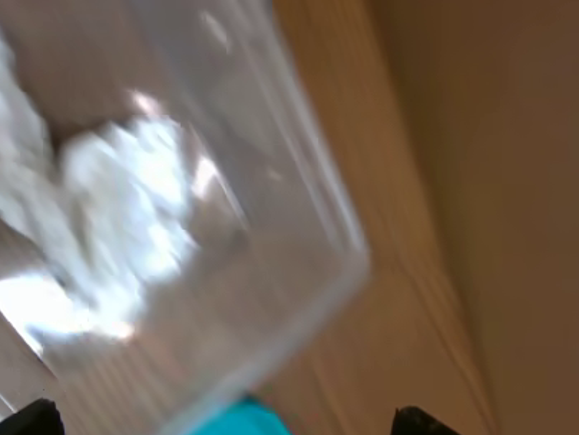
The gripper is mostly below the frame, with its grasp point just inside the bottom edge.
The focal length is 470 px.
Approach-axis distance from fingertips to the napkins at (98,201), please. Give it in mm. 174 millimetres
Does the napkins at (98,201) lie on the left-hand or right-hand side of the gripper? left
